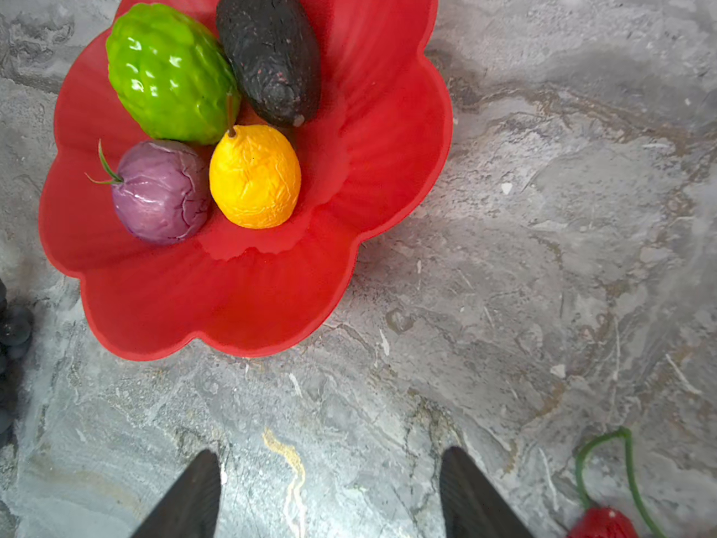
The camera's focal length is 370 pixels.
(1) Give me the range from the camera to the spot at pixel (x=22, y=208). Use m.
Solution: 0.293 metres
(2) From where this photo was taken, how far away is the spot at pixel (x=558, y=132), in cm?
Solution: 19.9 centimetres
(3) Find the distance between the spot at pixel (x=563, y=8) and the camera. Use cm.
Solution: 21.0 centimetres
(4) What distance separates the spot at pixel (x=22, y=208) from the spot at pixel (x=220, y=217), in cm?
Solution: 20.5 centimetres
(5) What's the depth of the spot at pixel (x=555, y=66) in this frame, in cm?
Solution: 20.5 centimetres
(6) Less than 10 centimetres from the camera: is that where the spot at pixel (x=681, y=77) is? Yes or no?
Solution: no
